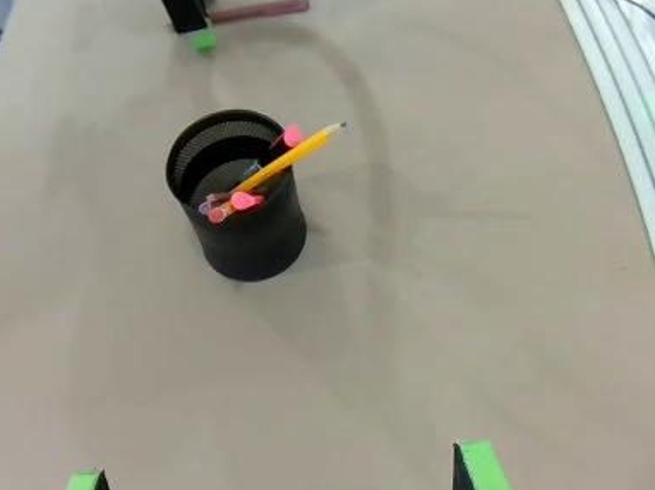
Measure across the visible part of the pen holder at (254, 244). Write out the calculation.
True size ≈ 12.4 cm
Opposite edges: (214, 113), (255, 279)
Size in pixels = √((255 - 214)² + (279 - 113)²) = 171 px
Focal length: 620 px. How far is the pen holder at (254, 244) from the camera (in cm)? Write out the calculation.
Distance = focal length × true size / size in pixels = 620 × 12.4 / 171 = 45.0 cm
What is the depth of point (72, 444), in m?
0.435
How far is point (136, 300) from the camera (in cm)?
47.1
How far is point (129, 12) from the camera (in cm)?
59.9
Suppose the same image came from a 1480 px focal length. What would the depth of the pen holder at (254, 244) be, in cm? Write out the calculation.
Distance = focal length × true size / size in pixels = 1480 × 12.4 / 171 = 107.3 cm
